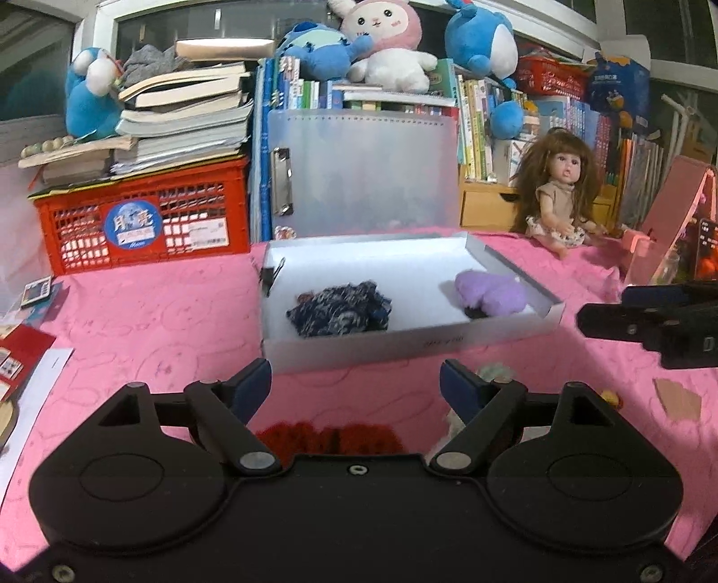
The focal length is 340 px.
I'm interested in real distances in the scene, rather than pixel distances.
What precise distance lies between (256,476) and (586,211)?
2.355 feet

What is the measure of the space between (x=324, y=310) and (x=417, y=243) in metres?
0.239

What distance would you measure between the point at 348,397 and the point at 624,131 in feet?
3.030

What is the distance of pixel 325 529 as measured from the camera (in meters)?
0.042

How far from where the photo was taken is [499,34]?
49.6 cm

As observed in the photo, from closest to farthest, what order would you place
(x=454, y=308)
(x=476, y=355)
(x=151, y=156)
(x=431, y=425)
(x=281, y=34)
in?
(x=431, y=425) < (x=476, y=355) < (x=454, y=308) < (x=151, y=156) < (x=281, y=34)

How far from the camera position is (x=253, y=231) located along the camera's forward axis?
51.5 centimetres

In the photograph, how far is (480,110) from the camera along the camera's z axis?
1.916 feet

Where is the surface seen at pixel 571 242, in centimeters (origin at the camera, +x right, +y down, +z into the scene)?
(42.0, -7.8, 55.9)

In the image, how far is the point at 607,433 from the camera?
0.056 m

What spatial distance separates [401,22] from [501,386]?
0.662 metres

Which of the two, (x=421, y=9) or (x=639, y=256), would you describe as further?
(x=421, y=9)

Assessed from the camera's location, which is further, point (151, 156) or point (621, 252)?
point (621, 252)

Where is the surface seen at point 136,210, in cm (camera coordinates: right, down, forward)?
(-33.6, -10.9, 42.1)

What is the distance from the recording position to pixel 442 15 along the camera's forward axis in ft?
1.887

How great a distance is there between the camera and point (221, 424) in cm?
7.1

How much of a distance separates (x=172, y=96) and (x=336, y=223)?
32.1 cm

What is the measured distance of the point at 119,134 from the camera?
1.161ft

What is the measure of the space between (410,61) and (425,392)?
1.876 feet

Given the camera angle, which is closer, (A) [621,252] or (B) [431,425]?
(B) [431,425]

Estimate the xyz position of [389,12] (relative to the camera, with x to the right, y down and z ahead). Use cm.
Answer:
(6.2, -51.7, 48.4)

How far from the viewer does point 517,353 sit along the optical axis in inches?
11.32

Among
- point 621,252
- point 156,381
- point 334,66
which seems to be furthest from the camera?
point 621,252
